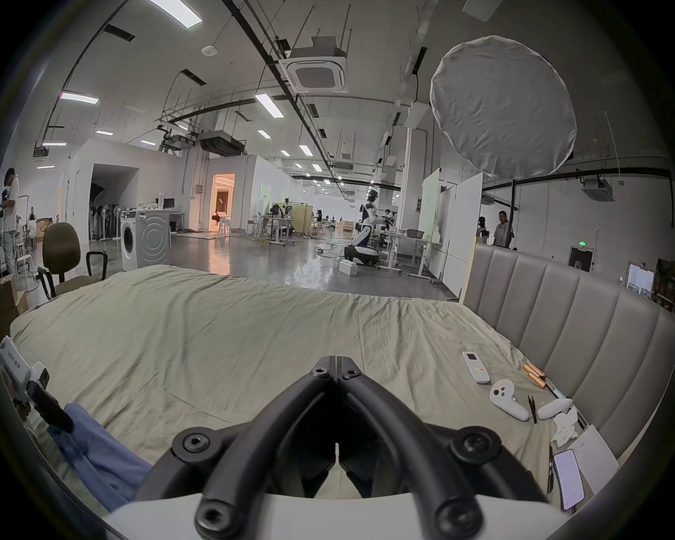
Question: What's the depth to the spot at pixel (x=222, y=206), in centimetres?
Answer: ~666.6 centimetres.

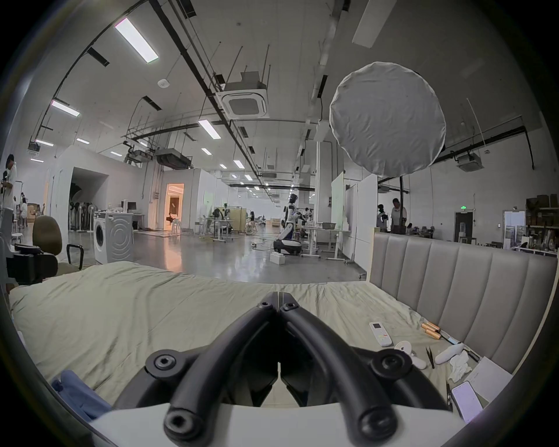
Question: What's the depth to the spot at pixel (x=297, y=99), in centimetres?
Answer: ~443.4 centimetres.

